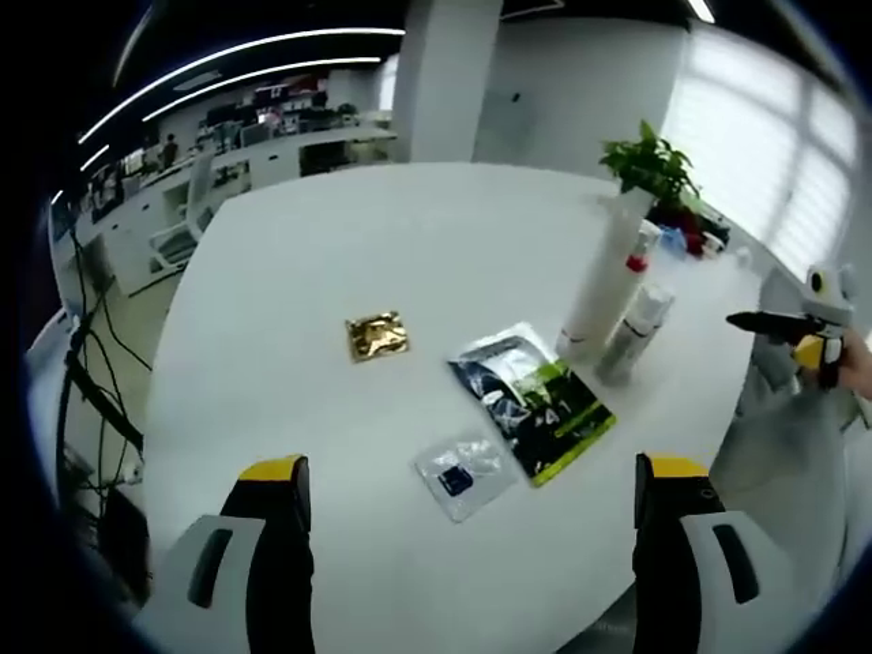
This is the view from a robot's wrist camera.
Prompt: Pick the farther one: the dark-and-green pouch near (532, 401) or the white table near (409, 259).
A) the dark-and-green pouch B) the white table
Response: B

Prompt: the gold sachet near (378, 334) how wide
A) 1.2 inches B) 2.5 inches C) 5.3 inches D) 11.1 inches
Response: B

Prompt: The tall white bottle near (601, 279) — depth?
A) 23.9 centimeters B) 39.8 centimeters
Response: A

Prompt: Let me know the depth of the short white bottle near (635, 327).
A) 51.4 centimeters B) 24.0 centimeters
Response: B

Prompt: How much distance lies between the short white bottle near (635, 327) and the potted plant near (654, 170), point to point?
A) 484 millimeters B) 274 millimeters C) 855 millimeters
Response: C

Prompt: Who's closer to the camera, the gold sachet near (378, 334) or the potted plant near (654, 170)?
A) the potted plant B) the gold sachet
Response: B

